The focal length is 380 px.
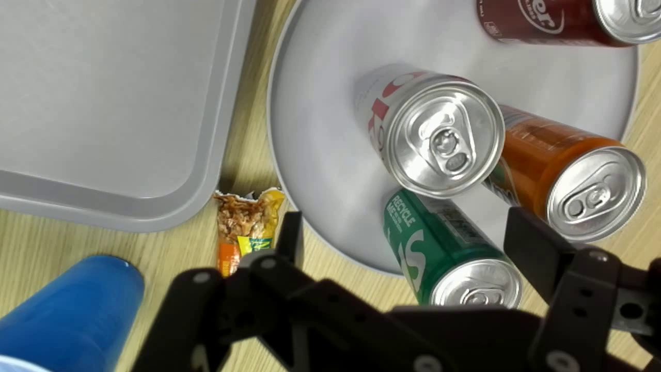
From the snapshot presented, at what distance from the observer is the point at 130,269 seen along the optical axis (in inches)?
11.30

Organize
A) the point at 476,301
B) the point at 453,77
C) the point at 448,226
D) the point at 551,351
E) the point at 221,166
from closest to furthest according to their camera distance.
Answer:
the point at 551,351, the point at 453,77, the point at 476,301, the point at 448,226, the point at 221,166

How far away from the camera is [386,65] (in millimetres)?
258

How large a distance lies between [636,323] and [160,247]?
285 mm

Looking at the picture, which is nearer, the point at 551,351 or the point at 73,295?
the point at 551,351

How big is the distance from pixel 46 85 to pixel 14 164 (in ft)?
0.200

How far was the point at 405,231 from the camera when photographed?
248mm

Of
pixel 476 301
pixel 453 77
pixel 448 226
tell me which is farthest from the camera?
pixel 448 226

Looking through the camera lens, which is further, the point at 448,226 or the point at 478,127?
the point at 448,226

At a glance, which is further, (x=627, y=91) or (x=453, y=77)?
(x=627, y=91)

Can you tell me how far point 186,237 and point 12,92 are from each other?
0.143 metres

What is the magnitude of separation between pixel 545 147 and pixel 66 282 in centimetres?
30.4

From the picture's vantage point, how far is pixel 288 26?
230mm

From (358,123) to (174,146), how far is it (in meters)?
0.129

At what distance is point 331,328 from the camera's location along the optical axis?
0.084 meters

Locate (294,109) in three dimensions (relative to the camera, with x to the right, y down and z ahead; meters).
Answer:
(-0.027, -0.049, 0.257)

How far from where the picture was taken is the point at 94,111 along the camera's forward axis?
247 mm

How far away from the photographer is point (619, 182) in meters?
0.190

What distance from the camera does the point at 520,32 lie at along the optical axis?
217mm

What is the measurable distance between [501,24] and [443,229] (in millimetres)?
130

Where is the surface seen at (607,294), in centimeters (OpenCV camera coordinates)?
(6.4, 2.6, 8.8)

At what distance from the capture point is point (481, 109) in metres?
0.168

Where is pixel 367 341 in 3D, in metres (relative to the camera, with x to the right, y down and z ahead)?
(0.007, 0.032, 0.075)
